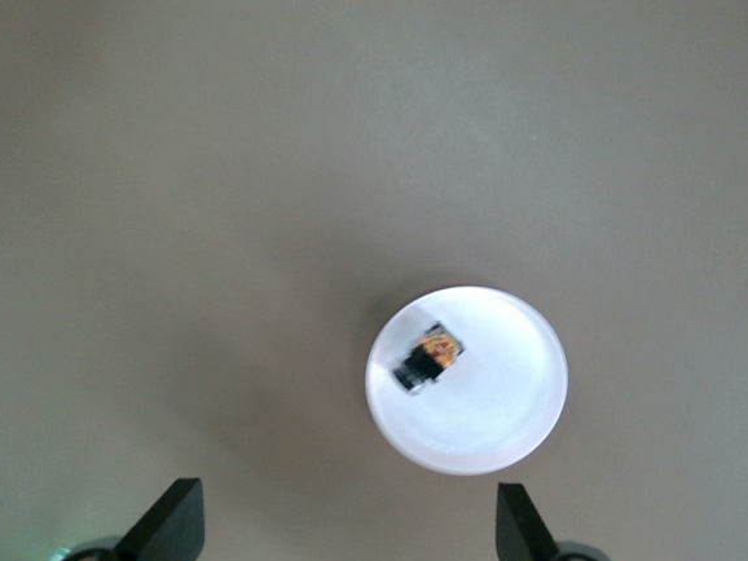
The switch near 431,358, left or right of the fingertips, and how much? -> Right by 5.3 centimetres.
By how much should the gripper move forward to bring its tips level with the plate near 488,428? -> 31.7 centimetres.
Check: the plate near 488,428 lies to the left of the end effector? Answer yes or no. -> No.
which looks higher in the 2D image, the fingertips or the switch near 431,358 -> The switch near 431,358.
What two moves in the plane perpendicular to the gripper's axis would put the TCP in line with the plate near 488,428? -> Right by 11.3 centimetres, then down by 9.2 centimetres.
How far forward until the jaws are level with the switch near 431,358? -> 28.7 centimetres.
